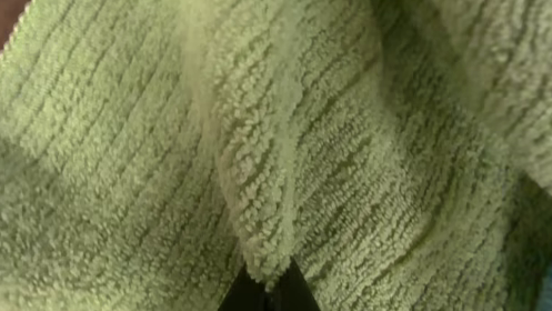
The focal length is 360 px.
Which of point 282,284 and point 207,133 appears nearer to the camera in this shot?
point 282,284

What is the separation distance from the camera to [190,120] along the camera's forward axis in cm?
9.8

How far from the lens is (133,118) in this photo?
9.8 cm

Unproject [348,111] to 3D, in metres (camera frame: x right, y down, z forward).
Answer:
(0.020, -0.012, 0.099)

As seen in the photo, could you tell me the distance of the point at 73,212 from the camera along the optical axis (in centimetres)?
9.5

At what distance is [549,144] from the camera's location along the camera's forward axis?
80 mm

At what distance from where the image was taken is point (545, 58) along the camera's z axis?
2.94 inches

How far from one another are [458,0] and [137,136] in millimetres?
85

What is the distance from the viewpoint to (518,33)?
0.075m

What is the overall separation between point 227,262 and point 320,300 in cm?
2.7

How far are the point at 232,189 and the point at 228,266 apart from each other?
0.023 meters

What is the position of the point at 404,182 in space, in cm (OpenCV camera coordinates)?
(3.6, 0.8, 10.2)

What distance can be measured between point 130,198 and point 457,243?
9.1 centimetres

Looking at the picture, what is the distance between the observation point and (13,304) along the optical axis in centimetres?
9.2

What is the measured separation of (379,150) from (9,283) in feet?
0.343

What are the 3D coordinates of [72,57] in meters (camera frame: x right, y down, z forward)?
(-0.055, -0.027, 0.096)

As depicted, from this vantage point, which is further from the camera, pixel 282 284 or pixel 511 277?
pixel 511 277

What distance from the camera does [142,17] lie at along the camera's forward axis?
0.323ft

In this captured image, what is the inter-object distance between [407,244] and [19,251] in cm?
10.4

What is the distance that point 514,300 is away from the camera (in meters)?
0.100
